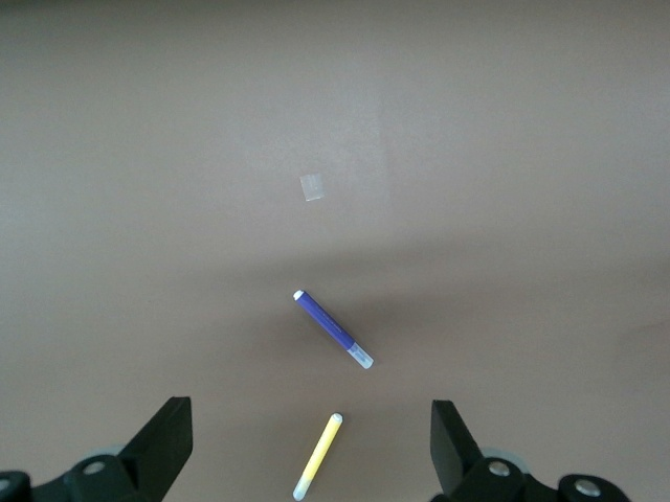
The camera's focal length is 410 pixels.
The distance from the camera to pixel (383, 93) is 18.6 in.
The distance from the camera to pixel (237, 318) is 20.3 in.
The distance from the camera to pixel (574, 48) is 18.2 in.
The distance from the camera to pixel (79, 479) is 3.9 in.
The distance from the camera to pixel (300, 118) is 18.8 in.
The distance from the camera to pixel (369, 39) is 18.2 in.
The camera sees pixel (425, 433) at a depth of 21.2 in.
